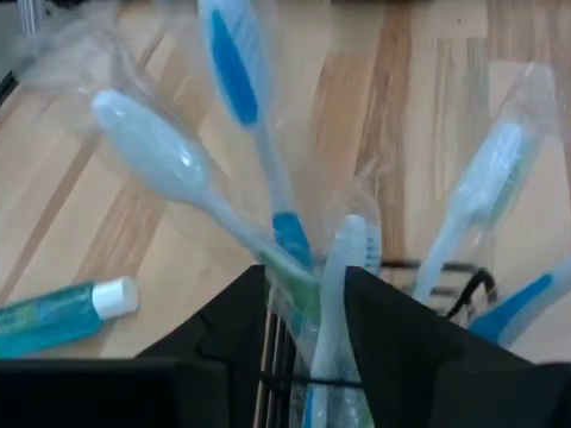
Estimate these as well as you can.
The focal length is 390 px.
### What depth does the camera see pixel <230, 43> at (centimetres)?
6.9 centimetres.

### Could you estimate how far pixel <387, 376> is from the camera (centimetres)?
7.6 centimetres.

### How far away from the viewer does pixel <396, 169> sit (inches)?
10.7 inches.

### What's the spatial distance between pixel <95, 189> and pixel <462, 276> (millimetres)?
272 millimetres.

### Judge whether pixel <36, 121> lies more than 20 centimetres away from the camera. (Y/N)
Y.

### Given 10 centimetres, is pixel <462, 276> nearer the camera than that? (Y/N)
N.

